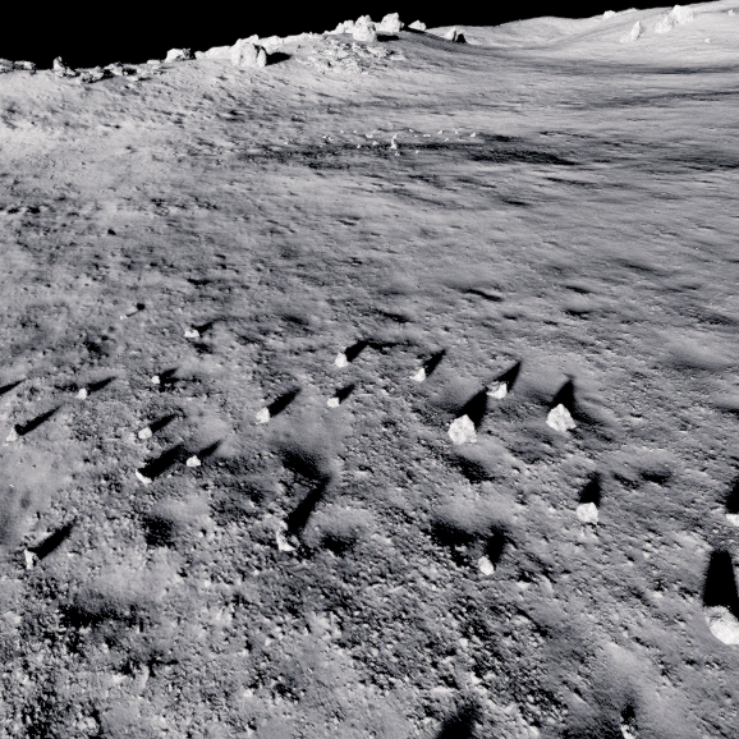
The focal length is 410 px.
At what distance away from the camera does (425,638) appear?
4.02 m

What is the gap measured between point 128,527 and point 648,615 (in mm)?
5979

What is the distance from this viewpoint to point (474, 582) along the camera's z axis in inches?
173

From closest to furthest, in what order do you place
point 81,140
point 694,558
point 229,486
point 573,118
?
point 694,558, point 229,486, point 573,118, point 81,140

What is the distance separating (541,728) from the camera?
11.3ft

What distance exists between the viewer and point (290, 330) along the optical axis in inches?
342

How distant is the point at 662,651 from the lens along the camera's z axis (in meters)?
3.79

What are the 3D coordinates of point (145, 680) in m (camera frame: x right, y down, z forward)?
(-2.15, 2.98, 3.94)

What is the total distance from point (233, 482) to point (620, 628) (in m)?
4.74

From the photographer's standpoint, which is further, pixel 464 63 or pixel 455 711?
pixel 464 63

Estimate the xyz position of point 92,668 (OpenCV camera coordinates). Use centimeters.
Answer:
(-273, 294, 406)

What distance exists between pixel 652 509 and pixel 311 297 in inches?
301

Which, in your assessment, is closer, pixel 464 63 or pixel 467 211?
pixel 467 211

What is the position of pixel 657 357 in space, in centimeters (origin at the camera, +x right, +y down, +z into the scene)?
(501, -21, 710)

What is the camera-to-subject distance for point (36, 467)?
621 centimetres

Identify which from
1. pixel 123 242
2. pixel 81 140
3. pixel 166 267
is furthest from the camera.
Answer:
pixel 81 140

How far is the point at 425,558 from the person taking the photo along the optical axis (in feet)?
15.3

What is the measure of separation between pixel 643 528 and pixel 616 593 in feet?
3.06

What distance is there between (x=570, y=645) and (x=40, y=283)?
14503mm

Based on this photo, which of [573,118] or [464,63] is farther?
[464,63]

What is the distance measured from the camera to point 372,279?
10.3 metres

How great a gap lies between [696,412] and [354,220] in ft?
36.4

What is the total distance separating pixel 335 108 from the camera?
35.2 m
